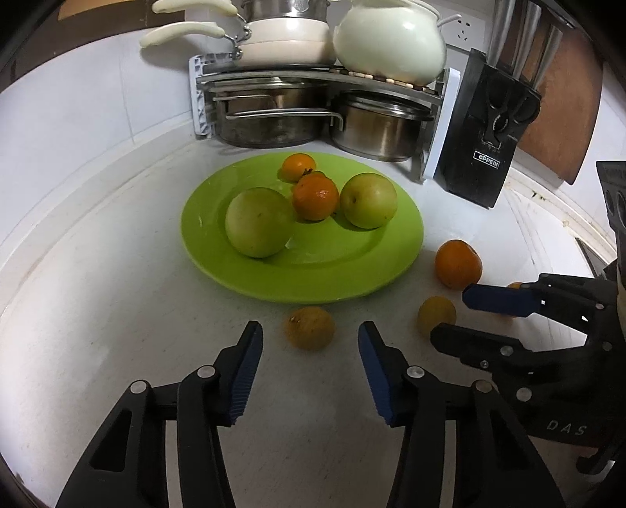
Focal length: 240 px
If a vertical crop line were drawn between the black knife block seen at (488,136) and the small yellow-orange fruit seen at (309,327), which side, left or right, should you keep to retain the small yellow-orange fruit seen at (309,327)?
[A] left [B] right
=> A
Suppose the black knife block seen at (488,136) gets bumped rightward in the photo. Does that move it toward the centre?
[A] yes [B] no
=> B
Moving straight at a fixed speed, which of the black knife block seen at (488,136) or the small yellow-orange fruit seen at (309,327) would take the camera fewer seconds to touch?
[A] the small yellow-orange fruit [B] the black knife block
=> A
